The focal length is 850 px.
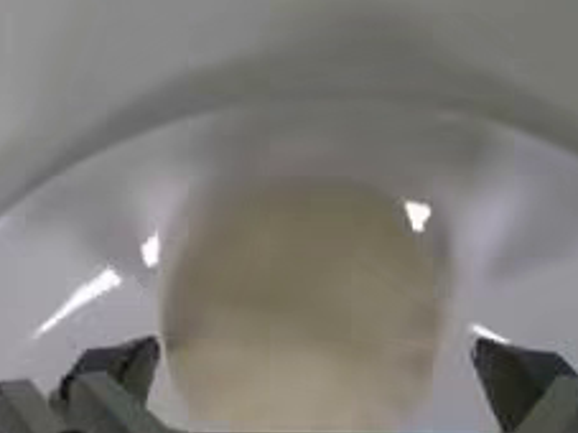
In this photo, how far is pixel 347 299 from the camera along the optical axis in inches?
9.14

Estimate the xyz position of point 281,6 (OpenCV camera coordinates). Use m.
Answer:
(-0.003, -0.069, 0.274)

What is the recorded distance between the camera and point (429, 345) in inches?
9.60

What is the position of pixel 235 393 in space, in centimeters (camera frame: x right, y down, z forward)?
(-1.5, 4.9, 23.8)

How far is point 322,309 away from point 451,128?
6.7cm

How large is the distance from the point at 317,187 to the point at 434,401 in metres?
0.077

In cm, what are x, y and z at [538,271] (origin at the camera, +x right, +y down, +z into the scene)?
(7.6, 1.6, 26.0)

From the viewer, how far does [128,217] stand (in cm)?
24.9

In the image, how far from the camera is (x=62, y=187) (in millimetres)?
242

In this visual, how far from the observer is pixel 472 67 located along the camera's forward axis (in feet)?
0.906

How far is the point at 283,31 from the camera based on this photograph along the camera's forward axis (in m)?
0.274

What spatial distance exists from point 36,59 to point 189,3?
0.053 meters

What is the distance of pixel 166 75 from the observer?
272mm

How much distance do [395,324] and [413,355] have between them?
0.037 ft

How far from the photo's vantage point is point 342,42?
275 mm

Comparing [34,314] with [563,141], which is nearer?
[34,314]

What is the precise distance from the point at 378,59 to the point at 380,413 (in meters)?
0.112

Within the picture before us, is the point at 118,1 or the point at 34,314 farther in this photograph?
the point at 118,1

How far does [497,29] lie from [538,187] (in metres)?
0.059

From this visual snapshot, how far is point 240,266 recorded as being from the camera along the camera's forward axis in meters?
0.233
